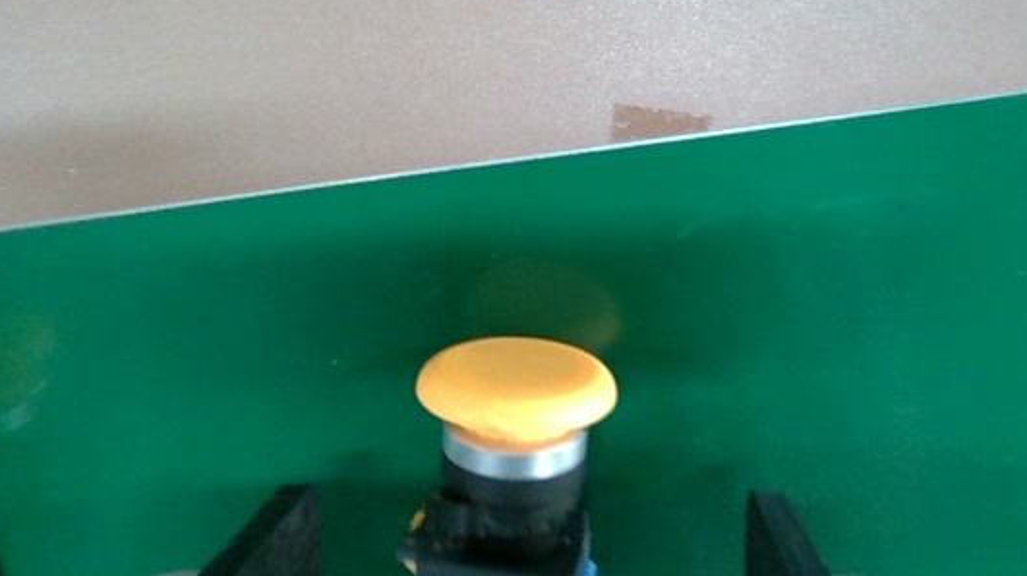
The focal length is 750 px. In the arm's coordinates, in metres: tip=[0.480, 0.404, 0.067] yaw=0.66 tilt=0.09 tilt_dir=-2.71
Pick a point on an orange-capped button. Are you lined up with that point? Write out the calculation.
Orange-capped button: at (515, 387)
Spot straight below the gripper: (539, 511)
Offset right in the image ≈ -0.003 m
Offset up in the image ≈ 0.032 m
Image right, in the arm's axes = (cos(yaw), sin(yaw)) = (cos(0.66), sin(0.66)) = (0.790, 0.613)
Image up, in the arm's axes = (-sin(yaw), cos(yaw)) = (-0.613, 0.790)
Move = offset right · image right + offset up · image up = -0.003 · (0.790, 0.613) + 0.032 · (-0.613, 0.790) = (-0.022, 0.023) m
Target = tip + move = (0.480, 0.404) + (-0.022, 0.023) = (0.458, 0.427) m
Distance to move = √((-0.022)² + 0.023²) = 0.032 m
Lined up (within 0.02 m)? 0.032 ≥ 0.02, so no
